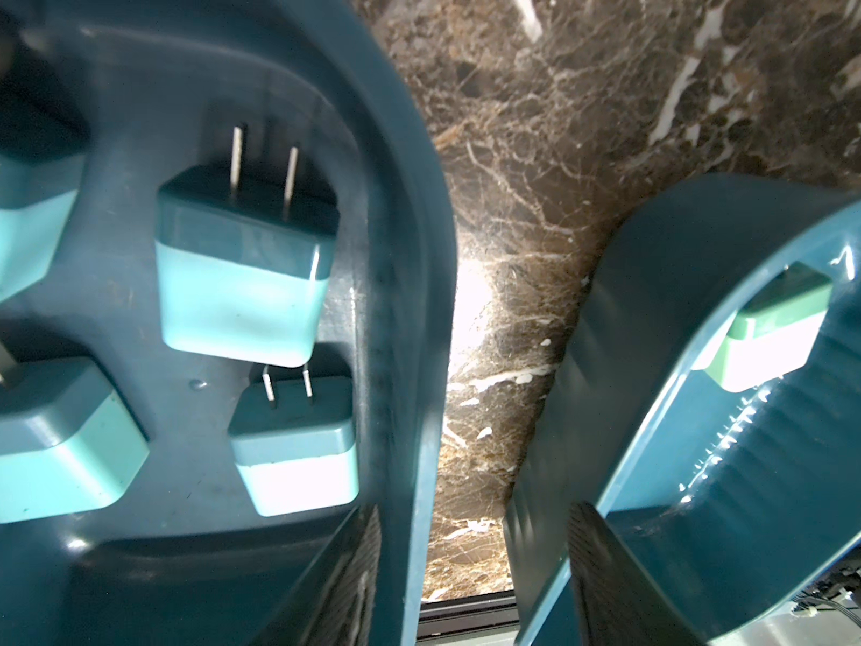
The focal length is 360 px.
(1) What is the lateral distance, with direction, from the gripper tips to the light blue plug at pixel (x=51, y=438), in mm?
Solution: 126 mm left
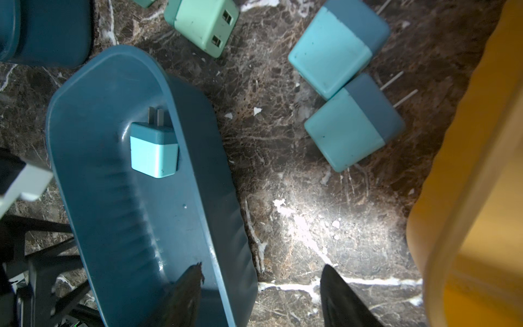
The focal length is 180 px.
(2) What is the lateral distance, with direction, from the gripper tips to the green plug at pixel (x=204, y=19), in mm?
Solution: 43 mm left
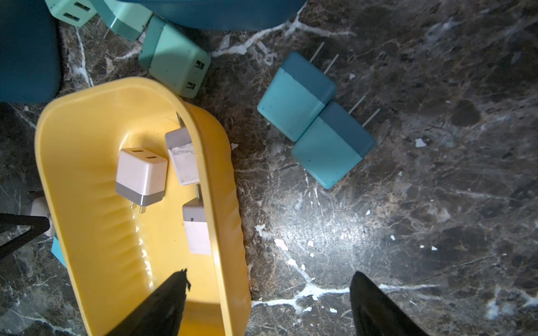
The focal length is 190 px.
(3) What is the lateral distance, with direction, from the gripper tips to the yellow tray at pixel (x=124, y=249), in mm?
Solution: 168 mm left
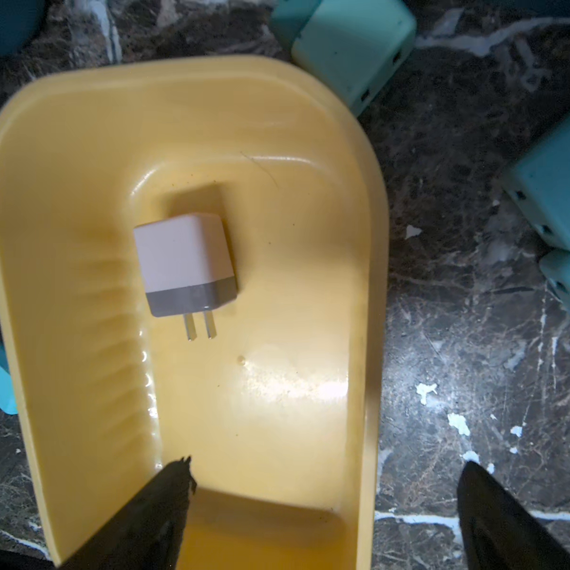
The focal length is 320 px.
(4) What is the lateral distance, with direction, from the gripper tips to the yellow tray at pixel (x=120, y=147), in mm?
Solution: 96 mm left
